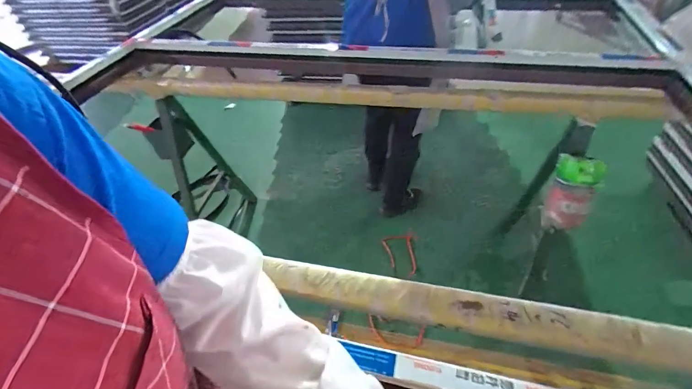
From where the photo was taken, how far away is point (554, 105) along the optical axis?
0.888 m

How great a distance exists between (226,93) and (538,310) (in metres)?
1.025

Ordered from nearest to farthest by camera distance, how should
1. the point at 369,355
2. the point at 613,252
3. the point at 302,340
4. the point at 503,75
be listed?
the point at 302,340, the point at 369,355, the point at 503,75, the point at 613,252

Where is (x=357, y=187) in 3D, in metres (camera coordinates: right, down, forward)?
(0.064, -0.038, 1.955)

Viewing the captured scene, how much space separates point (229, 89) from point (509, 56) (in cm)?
81.0

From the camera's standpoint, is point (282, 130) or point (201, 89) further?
point (282, 130)

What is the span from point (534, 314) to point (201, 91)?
3.534 feet

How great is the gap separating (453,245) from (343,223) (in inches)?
23.93

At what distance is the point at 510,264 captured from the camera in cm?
146.4

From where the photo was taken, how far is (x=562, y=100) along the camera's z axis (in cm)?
85.8

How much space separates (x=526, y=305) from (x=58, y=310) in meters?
0.518

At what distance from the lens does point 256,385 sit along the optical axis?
0.949 ft

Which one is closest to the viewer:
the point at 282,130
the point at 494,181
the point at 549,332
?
the point at 549,332

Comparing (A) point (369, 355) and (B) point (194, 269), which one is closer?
(B) point (194, 269)

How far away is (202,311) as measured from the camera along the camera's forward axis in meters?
0.265

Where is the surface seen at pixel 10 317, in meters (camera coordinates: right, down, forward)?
(-0.142, 0.052, 0.145)

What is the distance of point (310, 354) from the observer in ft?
1.019

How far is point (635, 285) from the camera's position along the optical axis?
1.325 metres

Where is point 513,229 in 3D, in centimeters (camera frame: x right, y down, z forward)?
(72.9, 15.4, 149.8)

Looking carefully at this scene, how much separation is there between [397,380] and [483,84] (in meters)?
0.768

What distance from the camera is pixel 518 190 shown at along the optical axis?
169.8 cm

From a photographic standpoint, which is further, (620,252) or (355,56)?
(620,252)

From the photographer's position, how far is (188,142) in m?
1.353
